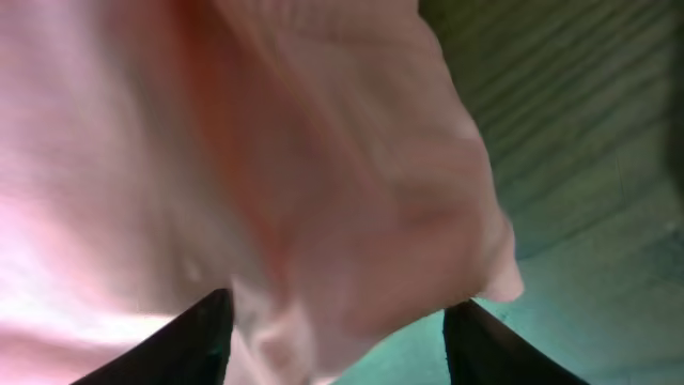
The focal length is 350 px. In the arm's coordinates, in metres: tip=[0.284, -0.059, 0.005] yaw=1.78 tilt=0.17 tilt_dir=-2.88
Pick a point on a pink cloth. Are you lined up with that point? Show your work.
Pink cloth: at (243, 153)
Going straight down, the gripper lands at: (339, 284)
Error right in the image ≈ -0.028 m
Error up in the image ≈ 0.043 m
Image right, in the arm's axes = (cos(yaw), sin(yaw)) = (cos(1.78), sin(1.78)) = (-0.208, 0.978)
Image up, in the arm's axes = (-sin(yaw), cos(yaw)) = (-0.978, -0.208)
Move = error right × image right + error up × image up = -0.028 × (-0.208, 0.978) + 0.043 × (-0.978, -0.208) = (-0.036, -0.036) m
Target = tip + move = (0.284, -0.059) + (-0.036, -0.036) = (0.248, -0.095) m
Length of the move = √((-0.036)² + (-0.036)²) = 0.051 m
Lined up (within 0.02 m)? 0.051 ≥ 0.02, so no
